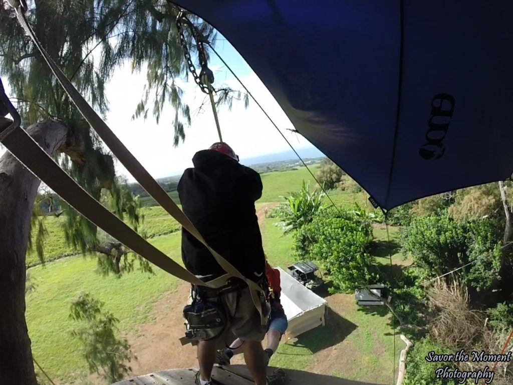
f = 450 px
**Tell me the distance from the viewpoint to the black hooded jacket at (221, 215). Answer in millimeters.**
I'd say 2675 mm.

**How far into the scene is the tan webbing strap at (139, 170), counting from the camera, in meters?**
Maybe 1.865 m.

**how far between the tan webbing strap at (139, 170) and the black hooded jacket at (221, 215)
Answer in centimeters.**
I'd say 88.9 cm.

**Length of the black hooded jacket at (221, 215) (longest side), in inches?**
29.5 in.

